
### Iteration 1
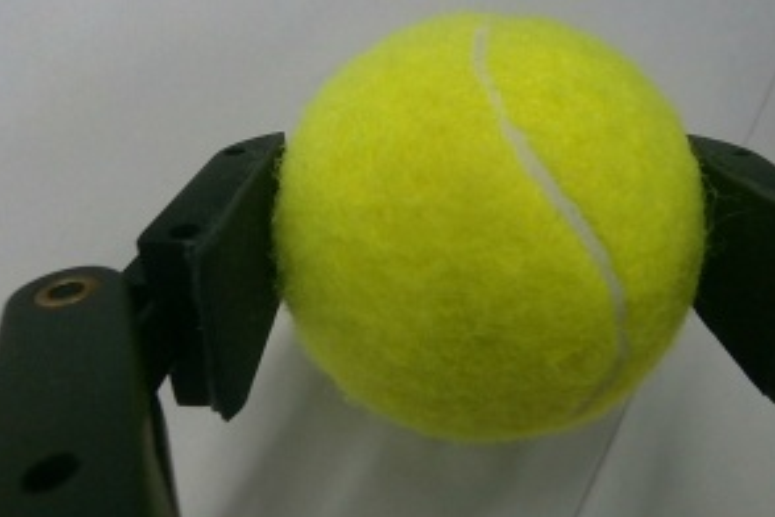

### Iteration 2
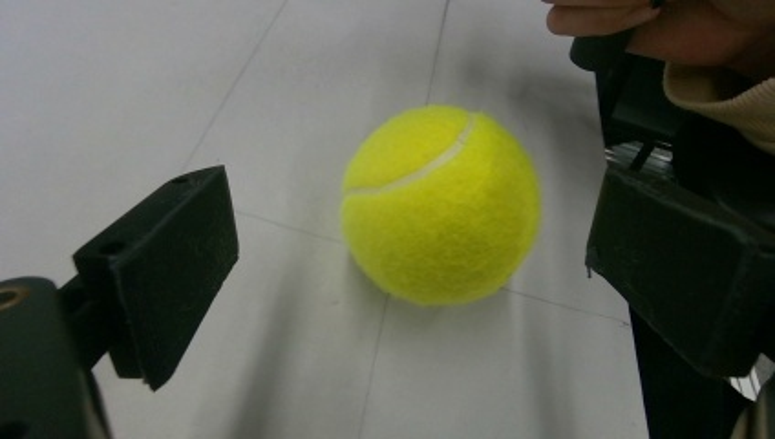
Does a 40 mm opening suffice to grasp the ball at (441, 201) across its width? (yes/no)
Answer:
no
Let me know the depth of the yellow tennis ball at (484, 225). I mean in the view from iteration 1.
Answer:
The camera is 75 mm from the yellow tennis ball at (484, 225).
